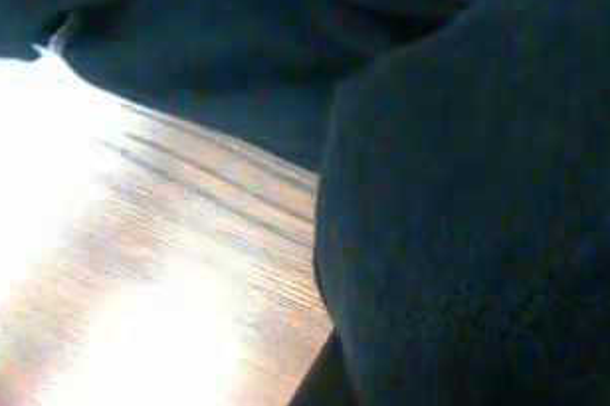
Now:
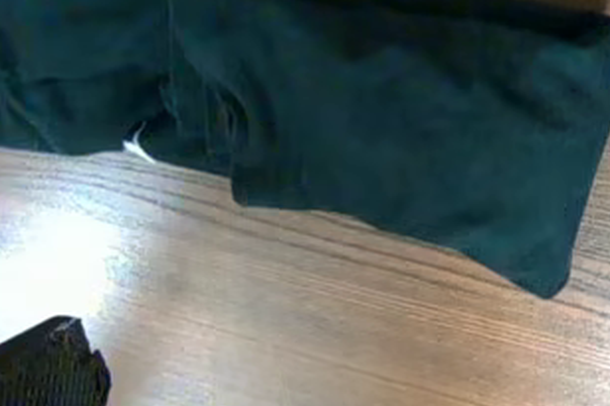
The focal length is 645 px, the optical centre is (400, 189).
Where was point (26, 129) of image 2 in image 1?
out of view
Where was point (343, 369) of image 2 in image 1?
out of view
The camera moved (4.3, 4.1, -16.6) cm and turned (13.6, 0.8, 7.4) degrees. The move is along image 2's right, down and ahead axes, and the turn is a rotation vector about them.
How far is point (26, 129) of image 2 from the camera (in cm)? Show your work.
In image 1: out of view, so can't triangulate
Estimated depth ≈ 35.5 cm
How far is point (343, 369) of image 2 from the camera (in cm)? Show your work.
In image 1: out of view, so can't triangulate
Estimated depth ≈ 37.4 cm
